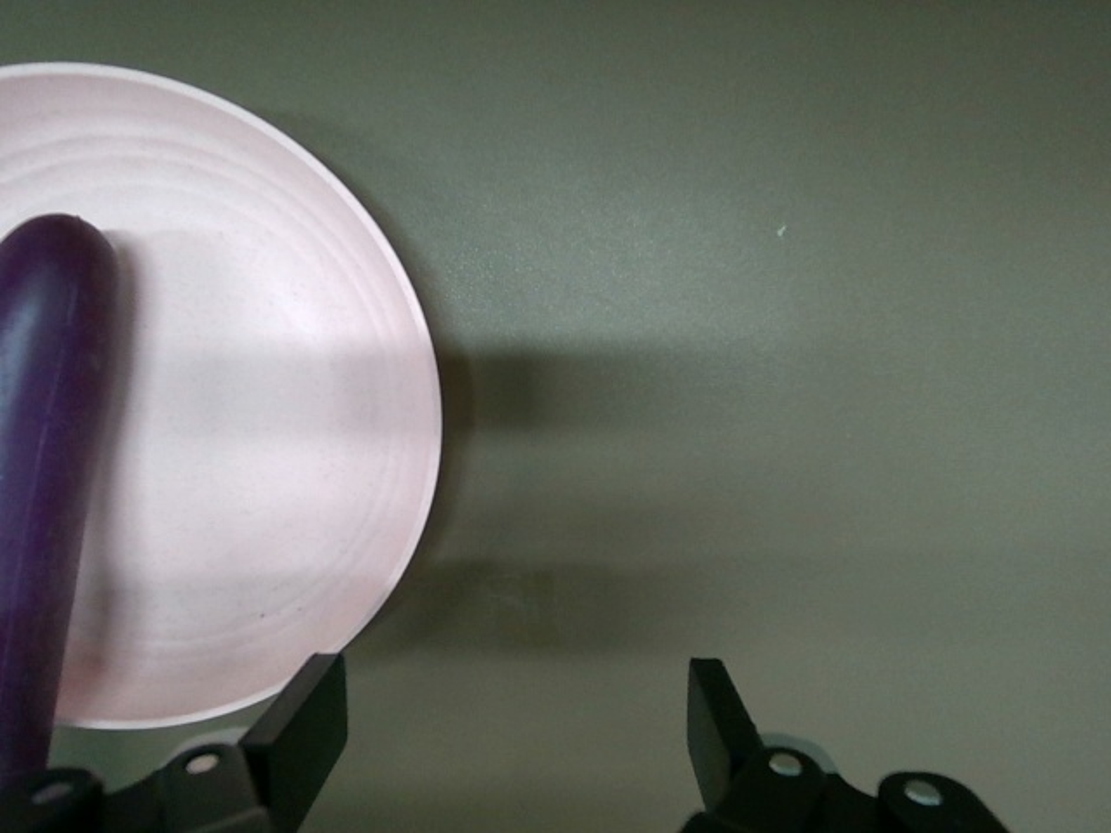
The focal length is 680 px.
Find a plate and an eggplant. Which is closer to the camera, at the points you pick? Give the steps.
Plate: pixel (271, 459), depth ≈ 22.5 cm
Eggplant: pixel (59, 273), depth ≈ 18.3 cm
Comparison: 18.3 < 22.5
Closer to the camera: eggplant
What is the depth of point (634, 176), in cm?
22.2
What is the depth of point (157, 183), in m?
0.21
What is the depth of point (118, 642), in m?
0.23
